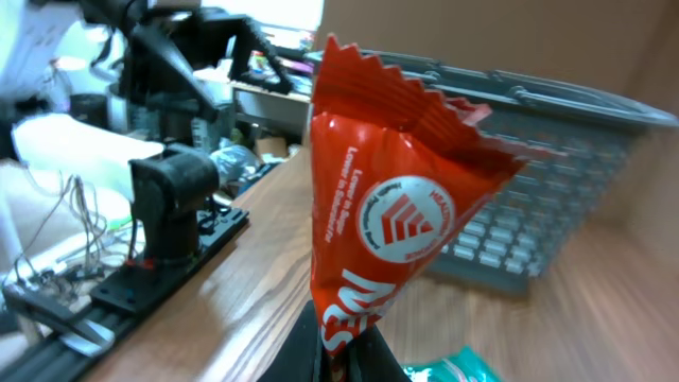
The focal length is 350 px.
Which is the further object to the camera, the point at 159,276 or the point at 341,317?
the point at 159,276

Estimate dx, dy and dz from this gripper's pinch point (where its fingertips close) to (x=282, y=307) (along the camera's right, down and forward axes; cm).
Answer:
(-6.6, 11.0, 33.0)

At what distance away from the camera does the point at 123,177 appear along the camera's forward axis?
15.23 inches

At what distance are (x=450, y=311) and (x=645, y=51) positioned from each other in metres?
0.66

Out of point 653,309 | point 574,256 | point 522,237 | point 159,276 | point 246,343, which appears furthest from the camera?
point 574,256

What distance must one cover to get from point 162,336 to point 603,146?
52.0 centimetres

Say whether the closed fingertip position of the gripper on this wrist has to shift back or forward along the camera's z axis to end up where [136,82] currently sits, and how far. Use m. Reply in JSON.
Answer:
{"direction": "forward", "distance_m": 0.176}

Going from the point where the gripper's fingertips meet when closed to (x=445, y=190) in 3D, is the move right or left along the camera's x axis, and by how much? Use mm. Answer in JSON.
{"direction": "right", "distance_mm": 21}

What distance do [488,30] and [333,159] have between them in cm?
81.7

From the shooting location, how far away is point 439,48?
78.0 centimetres

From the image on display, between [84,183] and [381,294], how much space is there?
18.56 inches

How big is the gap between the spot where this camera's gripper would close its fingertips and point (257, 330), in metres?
0.33

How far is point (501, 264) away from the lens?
47.9 cm

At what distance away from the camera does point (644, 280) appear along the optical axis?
1.876 feet

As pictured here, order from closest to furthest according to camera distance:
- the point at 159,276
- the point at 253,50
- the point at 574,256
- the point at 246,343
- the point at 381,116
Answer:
the point at 381,116 → the point at 253,50 → the point at 246,343 → the point at 159,276 → the point at 574,256

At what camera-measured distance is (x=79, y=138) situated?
1.383 feet

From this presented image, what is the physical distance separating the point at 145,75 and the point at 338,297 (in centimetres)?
27.3

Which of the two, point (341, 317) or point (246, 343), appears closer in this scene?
point (341, 317)

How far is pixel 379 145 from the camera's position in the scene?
0.07 m

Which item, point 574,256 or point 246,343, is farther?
point 574,256

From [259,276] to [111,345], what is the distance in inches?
7.07

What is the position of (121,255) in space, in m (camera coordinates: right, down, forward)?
(-0.287, 0.087, 0.455)

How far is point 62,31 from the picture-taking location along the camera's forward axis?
370mm

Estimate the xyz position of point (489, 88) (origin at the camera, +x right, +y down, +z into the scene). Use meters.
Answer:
(0.267, -0.176, 0.596)

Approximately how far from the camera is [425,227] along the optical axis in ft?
0.22

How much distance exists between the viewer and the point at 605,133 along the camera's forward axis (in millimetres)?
362

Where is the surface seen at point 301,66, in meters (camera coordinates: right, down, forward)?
(-0.199, -0.711, 1.979)
